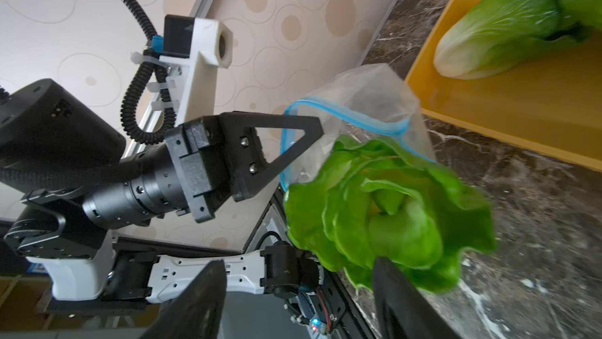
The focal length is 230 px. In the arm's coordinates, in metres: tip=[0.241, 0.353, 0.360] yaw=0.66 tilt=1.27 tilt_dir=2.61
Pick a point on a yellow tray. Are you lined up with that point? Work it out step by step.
Yellow tray: at (552, 105)
Where the gripper would land if lowered straight down: (518, 305)
Error right in the picture ≈ 0.133 m
Error up in the picture ≈ 0.208 m
Picture right, in the arm's axes = (cos(yaw), sin(yaw)) = (cos(0.66), sin(0.66)) = (0.790, 0.613)
Picture up, in the arm's axes = (-sin(yaw), cos(yaw)) = (-0.613, 0.790)
Move = error right * picture right + error up * picture up = 0.133 * (0.790, 0.613) + 0.208 * (-0.613, 0.790) = (-0.022, 0.246) m
New position = tip + move = (0.241, 0.353) + (-0.022, 0.246) = (0.219, 0.599) m
Length of the move = sqrt((-0.022)^2 + 0.246^2) = 0.247 m
Lined up (within 0.02 m)? 0.247 >= 0.02, so no
